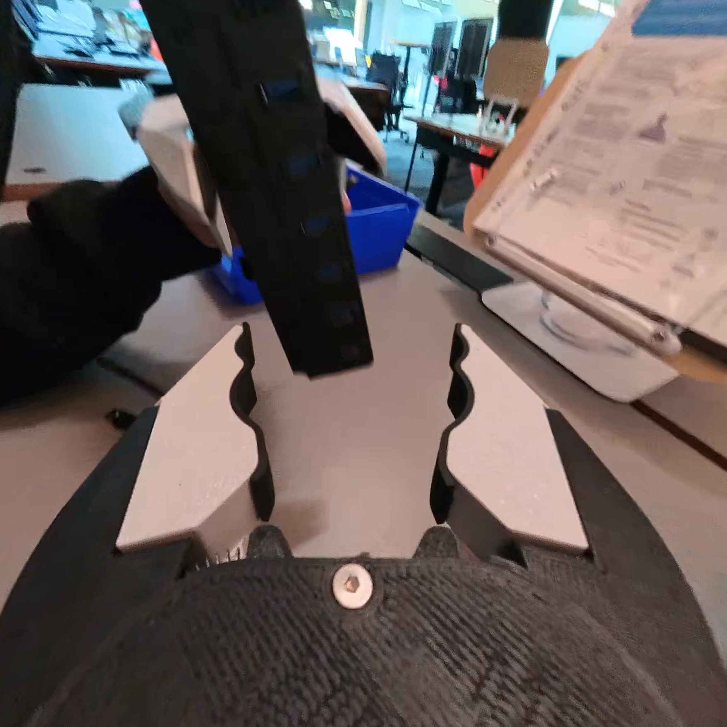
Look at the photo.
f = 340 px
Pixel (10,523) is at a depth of 0.213 metres.
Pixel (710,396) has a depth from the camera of 0.415 metres.
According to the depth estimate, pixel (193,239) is 0.237 metres from the camera.
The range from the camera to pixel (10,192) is 0.528 metres.
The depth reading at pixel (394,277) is 0.525 metres.
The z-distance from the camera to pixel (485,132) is 1.847 metres.
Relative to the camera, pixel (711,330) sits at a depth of 0.284 metres.
